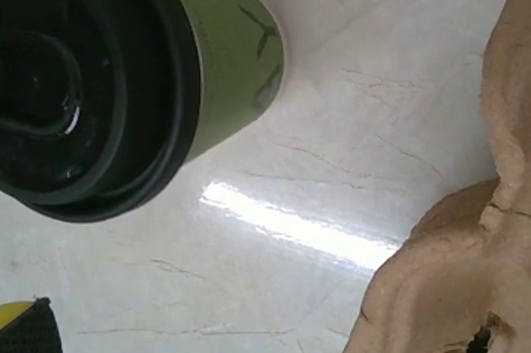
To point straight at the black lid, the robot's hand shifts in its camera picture up.
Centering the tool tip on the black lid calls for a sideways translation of 2.4 inches left.
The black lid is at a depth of 5.7 inches.
